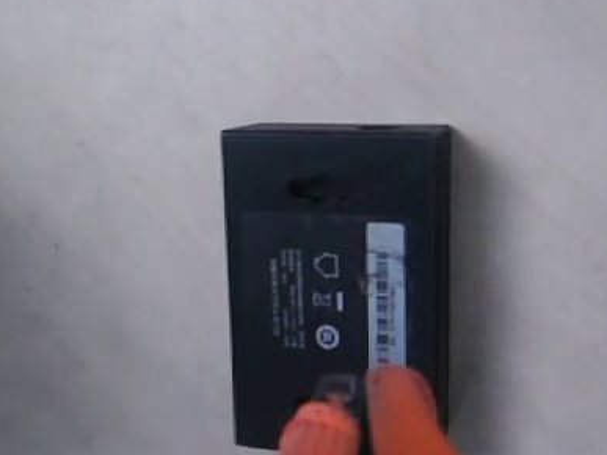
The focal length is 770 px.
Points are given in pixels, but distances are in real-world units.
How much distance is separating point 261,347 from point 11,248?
9.5 centimetres

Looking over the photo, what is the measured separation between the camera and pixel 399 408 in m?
0.102

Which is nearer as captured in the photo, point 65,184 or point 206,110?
point 206,110

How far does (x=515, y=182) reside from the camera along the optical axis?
7.15 inches

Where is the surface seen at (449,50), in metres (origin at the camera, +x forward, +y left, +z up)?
(0.181, -0.035, 0.042)

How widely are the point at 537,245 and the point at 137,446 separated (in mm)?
134

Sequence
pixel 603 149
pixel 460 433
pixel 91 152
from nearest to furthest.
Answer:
1. pixel 603 149
2. pixel 460 433
3. pixel 91 152

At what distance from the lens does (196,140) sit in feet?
0.691

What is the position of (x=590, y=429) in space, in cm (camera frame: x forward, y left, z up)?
(18.7, -7.1, -5.0)

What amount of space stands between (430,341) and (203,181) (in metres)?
0.078

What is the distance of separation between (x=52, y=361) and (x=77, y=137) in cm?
7.0

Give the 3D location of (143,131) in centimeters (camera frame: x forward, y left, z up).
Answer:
(21.6, 4.3, 2.6)

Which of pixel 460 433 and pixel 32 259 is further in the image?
pixel 32 259

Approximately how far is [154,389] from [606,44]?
6.11 inches

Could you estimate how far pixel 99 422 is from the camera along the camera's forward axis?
0.241m

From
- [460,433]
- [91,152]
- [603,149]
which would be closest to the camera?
[603,149]

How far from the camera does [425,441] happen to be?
0.306 ft

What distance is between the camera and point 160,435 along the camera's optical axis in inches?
9.22

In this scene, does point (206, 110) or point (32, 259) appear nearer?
point (206, 110)

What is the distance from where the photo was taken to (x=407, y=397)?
4.19 inches

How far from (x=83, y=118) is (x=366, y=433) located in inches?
5.99

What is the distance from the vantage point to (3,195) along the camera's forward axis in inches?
9.35

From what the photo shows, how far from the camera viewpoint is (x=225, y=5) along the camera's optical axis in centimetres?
20.0
